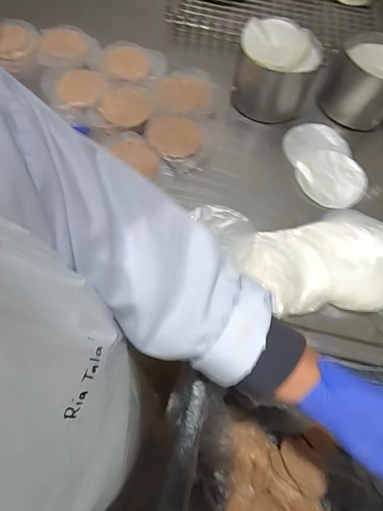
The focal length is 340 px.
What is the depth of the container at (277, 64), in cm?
61.8
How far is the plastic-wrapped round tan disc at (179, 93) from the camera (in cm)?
62.6
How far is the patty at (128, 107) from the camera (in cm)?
60.8
